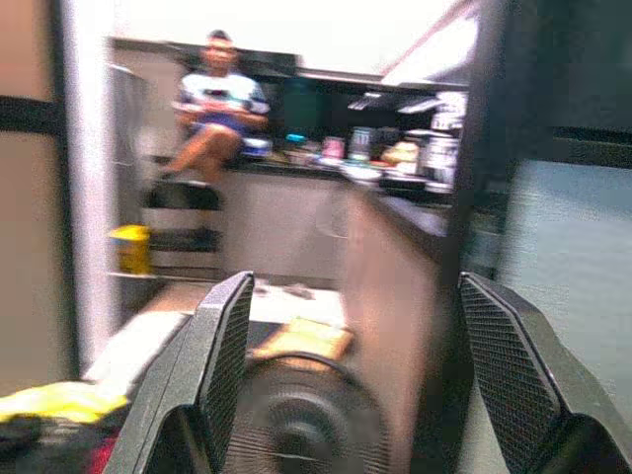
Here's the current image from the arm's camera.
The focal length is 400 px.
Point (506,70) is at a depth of 413 mm.
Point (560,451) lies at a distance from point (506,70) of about 428 mm.
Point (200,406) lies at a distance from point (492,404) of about 65 mm.
